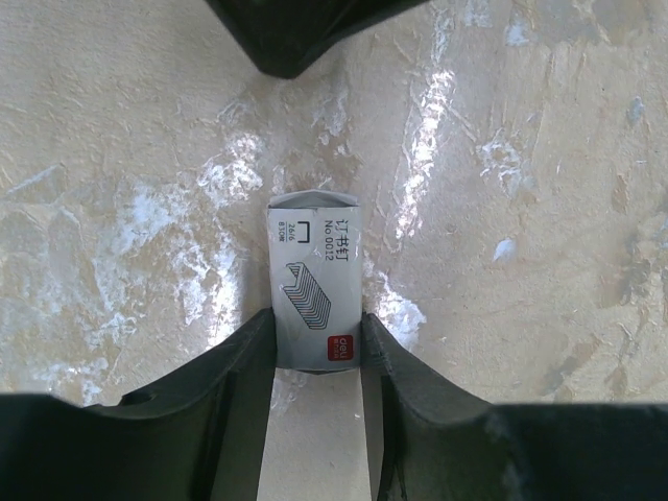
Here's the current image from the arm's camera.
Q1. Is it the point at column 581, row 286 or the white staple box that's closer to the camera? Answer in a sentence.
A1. The white staple box is the nearer one.

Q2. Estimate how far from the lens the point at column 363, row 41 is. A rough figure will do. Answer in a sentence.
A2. I'd estimate 14 cm.

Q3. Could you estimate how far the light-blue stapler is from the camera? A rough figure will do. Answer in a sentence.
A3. The camera can't see the light-blue stapler from here.

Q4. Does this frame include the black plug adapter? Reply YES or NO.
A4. NO

